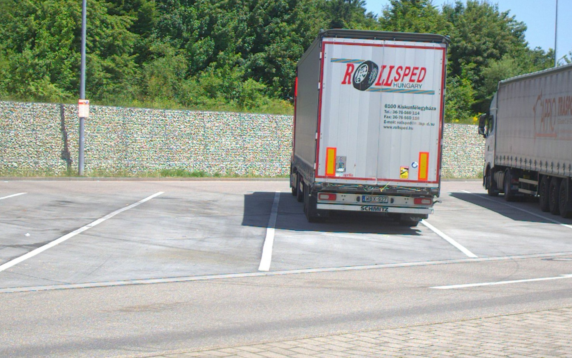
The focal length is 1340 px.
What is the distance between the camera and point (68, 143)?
48190mm

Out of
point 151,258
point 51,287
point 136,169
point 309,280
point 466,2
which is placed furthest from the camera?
point 466,2

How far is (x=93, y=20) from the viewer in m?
52.2

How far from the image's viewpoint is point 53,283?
54.3 feet

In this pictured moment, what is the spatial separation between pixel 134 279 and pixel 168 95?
37.0 metres

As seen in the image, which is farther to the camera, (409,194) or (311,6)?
(311,6)

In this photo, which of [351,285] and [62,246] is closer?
[351,285]

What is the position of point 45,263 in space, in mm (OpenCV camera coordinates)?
(-3376, 1172, 18767)

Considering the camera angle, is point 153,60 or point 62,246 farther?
point 153,60

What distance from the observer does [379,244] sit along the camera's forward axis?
79.0ft

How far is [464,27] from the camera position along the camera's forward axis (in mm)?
71734

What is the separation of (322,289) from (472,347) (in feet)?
20.0

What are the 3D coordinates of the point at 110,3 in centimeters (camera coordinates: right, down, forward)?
(-691, -684, 5266)

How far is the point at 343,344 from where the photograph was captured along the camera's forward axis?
10.1 m

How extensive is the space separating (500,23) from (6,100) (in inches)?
1304

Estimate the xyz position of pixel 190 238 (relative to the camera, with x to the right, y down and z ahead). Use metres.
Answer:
(-1.70, 1.05, 23.70)

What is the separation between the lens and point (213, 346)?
10758 mm

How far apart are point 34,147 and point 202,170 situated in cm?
707

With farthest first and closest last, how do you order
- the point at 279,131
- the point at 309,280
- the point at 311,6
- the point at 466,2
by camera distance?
the point at 466,2, the point at 311,6, the point at 279,131, the point at 309,280

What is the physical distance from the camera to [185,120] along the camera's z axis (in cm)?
5220

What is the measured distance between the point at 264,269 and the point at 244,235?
19.4 feet

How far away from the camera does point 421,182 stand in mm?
26771

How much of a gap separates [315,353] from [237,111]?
44.8 m
